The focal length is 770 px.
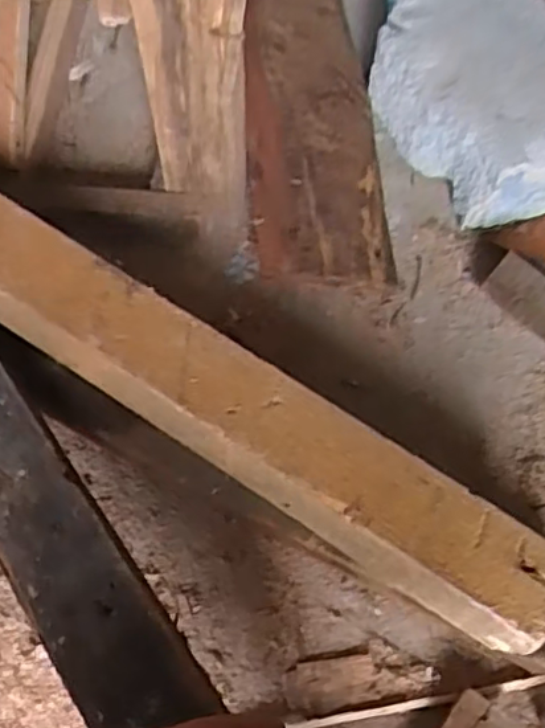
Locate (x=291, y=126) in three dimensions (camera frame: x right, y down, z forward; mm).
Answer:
(13, -163, 567)

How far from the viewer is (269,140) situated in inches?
22.01

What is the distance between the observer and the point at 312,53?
0.611 meters

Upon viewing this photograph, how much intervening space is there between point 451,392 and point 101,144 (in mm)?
322

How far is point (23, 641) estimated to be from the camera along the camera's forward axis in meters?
0.444

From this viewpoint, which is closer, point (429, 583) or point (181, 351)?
point (429, 583)

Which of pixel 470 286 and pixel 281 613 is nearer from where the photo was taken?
pixel 281 613

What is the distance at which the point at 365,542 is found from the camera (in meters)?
0.383

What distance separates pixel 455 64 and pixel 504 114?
1.91 inches

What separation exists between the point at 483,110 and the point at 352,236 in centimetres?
11.5

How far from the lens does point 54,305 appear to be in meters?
0.414

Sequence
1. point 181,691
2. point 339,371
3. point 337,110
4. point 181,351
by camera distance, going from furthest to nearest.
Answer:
1. point 337,110
2. point 339,371
3. point 181,351
4. point 181,691

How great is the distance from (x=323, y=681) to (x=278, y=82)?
0.411 meters

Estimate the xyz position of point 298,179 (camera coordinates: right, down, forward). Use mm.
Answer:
(17, -124, 549)

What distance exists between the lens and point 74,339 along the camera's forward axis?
41.1cm

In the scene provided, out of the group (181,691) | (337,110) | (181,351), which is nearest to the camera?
(181,691)

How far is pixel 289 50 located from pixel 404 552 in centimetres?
39.5

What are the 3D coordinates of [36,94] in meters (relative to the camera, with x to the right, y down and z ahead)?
(-0.186, -0.208, 0.632)

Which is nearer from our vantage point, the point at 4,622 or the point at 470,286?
the point at 4,622

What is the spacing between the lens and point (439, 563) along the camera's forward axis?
37.1 centimetres

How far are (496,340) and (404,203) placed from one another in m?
0.126

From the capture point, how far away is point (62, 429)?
19.47 inches

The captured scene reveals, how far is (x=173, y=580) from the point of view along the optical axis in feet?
1.519
